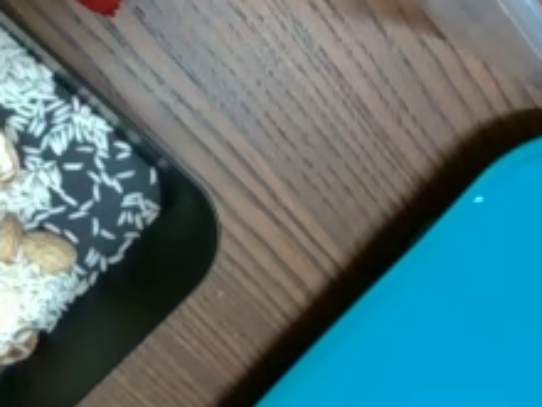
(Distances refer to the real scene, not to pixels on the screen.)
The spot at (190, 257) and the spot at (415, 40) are 11 cm apart.
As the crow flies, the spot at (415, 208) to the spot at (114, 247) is 12 cm.
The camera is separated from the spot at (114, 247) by 28 cm.
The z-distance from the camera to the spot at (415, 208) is 32 cm.
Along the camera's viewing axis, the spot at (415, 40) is 30 cm out.
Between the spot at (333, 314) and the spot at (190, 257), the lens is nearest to the spot at (190, 257).
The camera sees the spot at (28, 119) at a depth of 26 cm.
